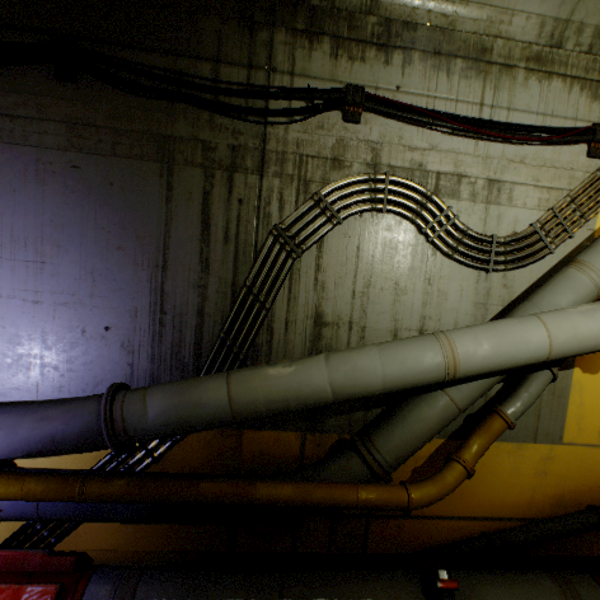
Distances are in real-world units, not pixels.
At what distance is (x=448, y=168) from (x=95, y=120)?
390 cm

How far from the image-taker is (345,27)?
4651 millimetres

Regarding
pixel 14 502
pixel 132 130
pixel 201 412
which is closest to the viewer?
pixel 201 412

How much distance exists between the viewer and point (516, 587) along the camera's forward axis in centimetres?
394

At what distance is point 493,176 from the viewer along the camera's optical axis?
4777 mm

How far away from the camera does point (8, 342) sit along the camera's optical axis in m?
4.69

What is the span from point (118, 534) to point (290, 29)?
6054 mm

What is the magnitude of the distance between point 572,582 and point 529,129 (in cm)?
513

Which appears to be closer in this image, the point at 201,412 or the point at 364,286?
the point at 201,412

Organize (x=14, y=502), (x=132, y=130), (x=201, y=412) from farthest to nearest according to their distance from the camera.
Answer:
(x=132, y=130), (x=14, y=502), (x=201, y=412)

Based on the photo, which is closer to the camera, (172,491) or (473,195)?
(172,491)

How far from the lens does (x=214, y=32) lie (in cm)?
461

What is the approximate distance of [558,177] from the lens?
480cm

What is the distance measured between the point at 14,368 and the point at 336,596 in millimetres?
4181

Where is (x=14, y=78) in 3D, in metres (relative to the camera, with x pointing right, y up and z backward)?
(-2.89, 2.25, -4.57)

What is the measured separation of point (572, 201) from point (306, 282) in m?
3.39

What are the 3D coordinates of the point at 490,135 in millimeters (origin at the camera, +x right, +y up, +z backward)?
(2226, 1904, -4691)

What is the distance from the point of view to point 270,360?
4789 mm

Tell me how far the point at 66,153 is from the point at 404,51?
3850 mm

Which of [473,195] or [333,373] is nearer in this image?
[333,373]

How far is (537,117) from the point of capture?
4.76 m

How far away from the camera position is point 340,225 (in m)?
4.74

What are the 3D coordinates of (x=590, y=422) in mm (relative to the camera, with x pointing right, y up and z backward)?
(3828, -1616, -4969)
